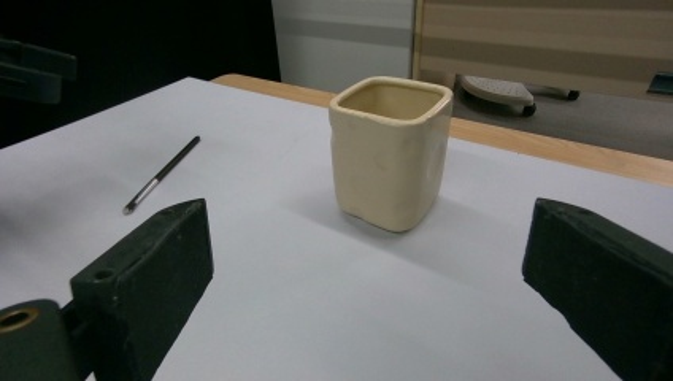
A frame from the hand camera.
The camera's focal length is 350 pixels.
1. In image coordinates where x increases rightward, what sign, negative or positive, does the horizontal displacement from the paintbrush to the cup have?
positive
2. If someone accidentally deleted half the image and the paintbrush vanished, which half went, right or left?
left
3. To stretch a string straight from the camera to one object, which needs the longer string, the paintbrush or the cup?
the paintbrush
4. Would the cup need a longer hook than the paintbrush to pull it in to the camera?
no
